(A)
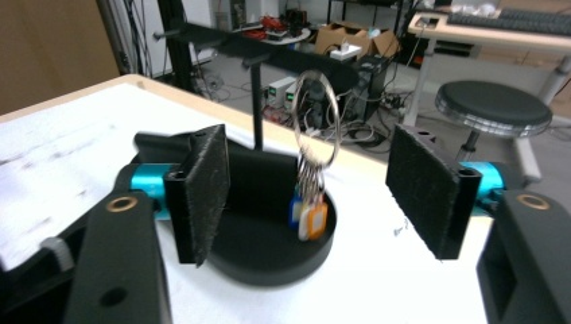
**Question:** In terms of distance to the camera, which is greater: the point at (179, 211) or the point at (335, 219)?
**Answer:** the point at (335, 219)

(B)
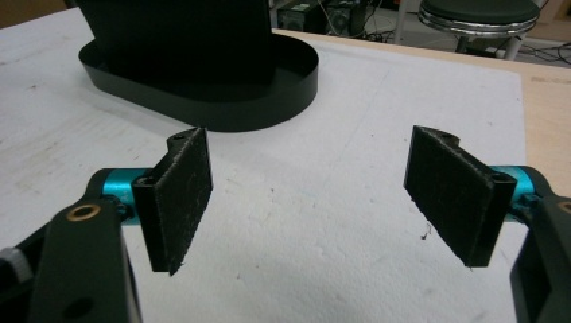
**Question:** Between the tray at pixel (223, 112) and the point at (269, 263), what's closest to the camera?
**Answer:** the point at (269, 263)

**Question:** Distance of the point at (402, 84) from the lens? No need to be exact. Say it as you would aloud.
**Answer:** twelve inches

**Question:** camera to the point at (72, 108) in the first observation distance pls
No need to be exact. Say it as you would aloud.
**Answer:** twenty-three inches

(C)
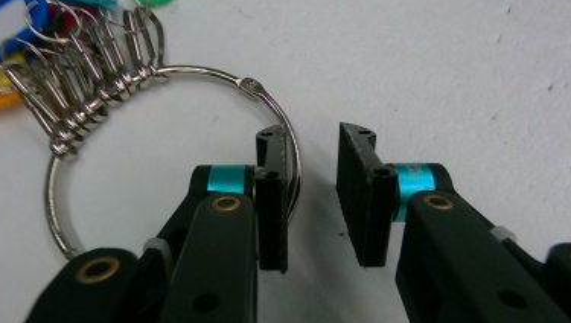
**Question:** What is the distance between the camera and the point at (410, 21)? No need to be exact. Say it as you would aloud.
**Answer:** six inches

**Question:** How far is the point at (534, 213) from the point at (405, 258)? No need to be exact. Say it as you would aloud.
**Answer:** two inches

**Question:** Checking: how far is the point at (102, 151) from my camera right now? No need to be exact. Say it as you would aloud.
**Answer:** five inches

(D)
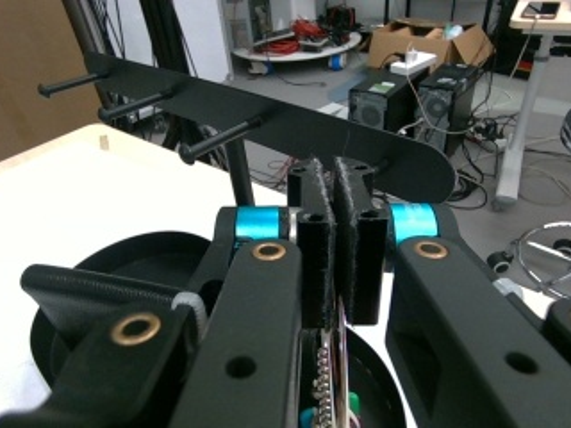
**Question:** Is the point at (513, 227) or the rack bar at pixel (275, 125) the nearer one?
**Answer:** the rack bar at pixel (275, 125)

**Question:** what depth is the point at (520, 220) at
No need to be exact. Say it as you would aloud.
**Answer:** fifty-one inches

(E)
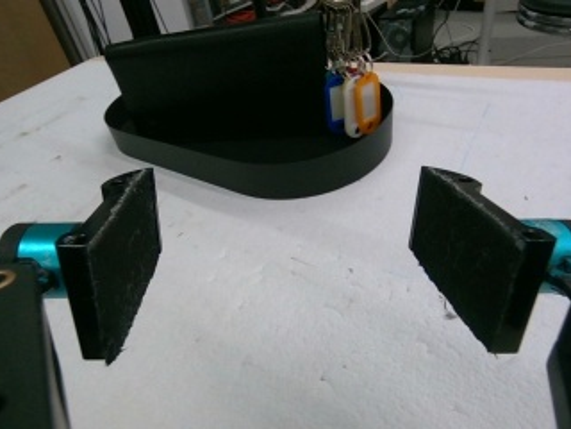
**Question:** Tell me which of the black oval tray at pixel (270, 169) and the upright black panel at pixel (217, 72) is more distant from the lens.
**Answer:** the upright black panel

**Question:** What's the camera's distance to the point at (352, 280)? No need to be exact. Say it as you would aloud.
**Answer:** eight inches

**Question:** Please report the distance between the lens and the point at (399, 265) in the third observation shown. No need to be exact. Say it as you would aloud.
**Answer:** three inches

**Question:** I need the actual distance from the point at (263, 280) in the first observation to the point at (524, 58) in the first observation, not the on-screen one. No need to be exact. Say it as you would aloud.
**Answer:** seventy-four inches

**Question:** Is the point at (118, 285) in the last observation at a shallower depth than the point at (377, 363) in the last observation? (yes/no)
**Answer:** yes

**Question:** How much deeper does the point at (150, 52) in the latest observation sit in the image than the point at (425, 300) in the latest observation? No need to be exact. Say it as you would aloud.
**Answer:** five inches

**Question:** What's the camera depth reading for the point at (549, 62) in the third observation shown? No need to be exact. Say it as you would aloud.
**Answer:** five inches

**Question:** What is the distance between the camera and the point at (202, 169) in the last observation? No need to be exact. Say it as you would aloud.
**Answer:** twelve inches

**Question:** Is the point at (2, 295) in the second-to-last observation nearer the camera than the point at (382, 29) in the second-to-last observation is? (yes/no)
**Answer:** yes

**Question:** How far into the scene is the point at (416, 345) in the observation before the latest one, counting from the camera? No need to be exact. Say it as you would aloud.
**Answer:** three inches

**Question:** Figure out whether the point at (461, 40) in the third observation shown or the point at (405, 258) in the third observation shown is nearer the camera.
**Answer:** the point at (405, 258) in the third observation shown

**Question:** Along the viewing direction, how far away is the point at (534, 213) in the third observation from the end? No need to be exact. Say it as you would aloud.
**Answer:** four inches

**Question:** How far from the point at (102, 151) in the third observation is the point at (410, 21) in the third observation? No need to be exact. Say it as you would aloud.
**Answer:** five inches

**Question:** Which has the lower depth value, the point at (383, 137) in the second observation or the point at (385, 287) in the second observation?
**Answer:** the point at (385, 287) in the second observation

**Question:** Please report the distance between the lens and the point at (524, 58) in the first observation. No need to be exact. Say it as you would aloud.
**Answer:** fifty-nine inches

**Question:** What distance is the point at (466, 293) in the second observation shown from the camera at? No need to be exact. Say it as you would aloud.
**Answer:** six inches

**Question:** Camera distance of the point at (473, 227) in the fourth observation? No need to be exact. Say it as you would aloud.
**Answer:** fifty-one inches

